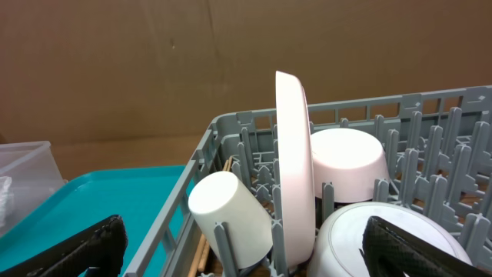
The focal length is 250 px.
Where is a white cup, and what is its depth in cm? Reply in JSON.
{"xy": [221, 200], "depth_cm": 23.6}
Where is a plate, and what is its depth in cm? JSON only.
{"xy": [293, 118], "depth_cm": 17.2}
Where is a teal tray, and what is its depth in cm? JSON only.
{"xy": [127, 192], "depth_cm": 46.3}
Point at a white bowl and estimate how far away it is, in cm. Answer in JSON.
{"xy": [337, 261], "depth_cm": 17.0}
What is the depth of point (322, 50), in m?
0.534
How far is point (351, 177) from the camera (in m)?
0.275
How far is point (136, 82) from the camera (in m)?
0.625
